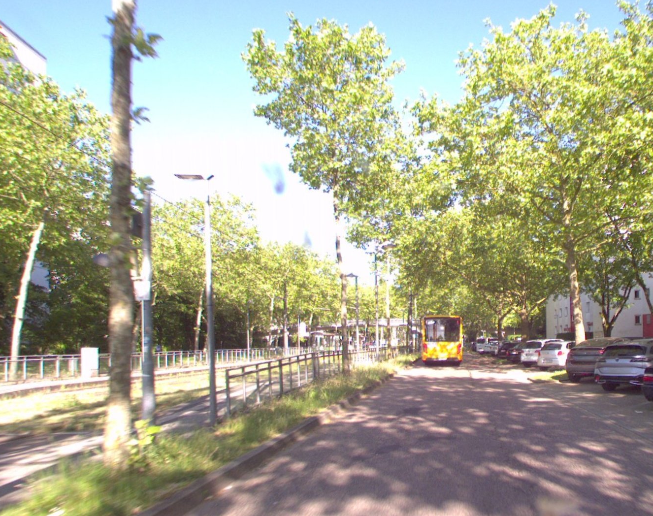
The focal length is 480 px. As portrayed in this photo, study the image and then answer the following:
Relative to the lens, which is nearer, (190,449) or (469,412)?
(190,449)

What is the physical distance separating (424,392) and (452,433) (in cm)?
649

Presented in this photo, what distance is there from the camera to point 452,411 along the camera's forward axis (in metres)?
9.63

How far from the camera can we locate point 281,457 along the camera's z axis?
6341 millimetres

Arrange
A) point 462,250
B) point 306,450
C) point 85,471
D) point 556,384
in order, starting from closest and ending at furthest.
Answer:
point 85,471
point 306,450
point 556,384
point 462,250

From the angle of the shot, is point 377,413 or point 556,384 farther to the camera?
point 556,384

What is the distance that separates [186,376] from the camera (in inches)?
930

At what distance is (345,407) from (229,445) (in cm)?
474

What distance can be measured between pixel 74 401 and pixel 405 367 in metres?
16.9

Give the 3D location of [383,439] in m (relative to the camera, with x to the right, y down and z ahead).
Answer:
(0.89, 2.77, 7.13)

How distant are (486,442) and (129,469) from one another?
4524 mm

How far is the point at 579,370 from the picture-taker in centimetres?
1421

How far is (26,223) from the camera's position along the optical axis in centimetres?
2287

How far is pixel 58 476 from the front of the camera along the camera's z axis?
5003mm

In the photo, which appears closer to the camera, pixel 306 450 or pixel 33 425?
pixel 306 450

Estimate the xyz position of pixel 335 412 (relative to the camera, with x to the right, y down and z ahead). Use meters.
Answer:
(0.23, 3.24, 10.10)

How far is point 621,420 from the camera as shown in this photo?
7.42 meters

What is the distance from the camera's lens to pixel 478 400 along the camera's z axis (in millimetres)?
11420

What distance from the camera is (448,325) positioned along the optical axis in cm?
2834

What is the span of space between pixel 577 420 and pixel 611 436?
185 cm

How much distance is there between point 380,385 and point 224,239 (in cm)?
1734

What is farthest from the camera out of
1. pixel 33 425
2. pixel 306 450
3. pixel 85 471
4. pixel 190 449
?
pixel 33 425

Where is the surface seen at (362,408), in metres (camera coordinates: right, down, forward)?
(0.85, 3.37, 10.66)
